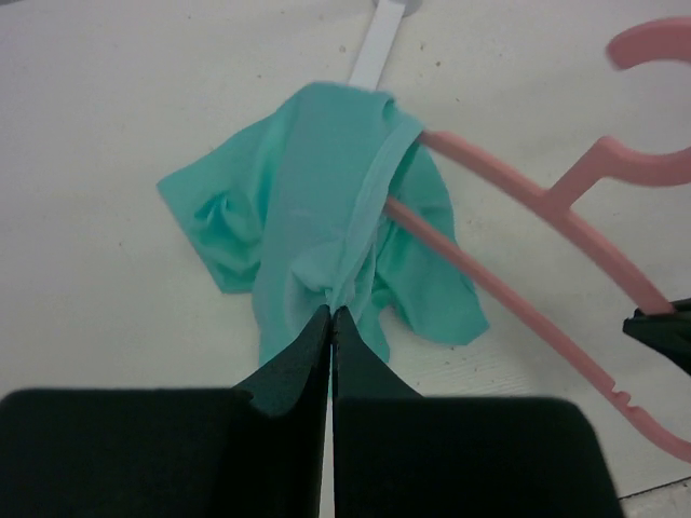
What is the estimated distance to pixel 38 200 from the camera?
1.496ft

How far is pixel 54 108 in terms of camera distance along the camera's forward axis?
1.537 feet

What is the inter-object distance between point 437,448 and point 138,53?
0.570 meters

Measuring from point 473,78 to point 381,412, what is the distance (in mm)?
508

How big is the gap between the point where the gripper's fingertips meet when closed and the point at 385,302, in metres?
0.280

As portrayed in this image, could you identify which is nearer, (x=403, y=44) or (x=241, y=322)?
(x=241, y=322)

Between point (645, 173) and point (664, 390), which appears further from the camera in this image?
point (664, 390)

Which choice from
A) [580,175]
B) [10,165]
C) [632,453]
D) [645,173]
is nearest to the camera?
[645,173]

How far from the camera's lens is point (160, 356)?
0.436 meters

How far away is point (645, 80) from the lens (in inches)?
18.53

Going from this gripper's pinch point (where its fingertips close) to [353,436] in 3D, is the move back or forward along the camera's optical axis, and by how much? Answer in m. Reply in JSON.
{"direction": "back", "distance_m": 0.115}

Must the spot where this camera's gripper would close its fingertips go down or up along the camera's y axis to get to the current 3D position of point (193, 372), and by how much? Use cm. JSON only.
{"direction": "down", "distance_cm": 9.0}

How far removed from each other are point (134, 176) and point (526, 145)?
433 millimetres

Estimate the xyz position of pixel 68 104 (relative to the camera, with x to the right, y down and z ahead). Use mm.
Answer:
(-320, -178, 469)

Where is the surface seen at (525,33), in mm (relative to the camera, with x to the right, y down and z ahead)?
(198, -262, 478)

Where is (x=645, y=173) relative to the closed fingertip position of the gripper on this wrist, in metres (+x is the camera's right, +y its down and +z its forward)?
(0.158, -0.070, 0.065)

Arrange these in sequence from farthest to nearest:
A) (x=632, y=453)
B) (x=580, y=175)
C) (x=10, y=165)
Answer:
(x=10, y=165) > (x=632, y=453) > (x=580, y=175)

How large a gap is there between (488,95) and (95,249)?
0.464 metres

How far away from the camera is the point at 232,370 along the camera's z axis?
0.435 meters

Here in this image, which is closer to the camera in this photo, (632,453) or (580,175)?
(580,175)

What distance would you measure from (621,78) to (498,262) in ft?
0.847

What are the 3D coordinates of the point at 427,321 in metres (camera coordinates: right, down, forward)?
(0.072, 0.056, 0.405)

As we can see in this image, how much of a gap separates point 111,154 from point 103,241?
0.318ft

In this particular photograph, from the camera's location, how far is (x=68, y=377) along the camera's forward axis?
0.434m

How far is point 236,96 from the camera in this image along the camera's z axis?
470mm

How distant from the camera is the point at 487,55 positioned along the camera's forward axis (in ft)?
1.558

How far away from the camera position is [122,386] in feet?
1.421
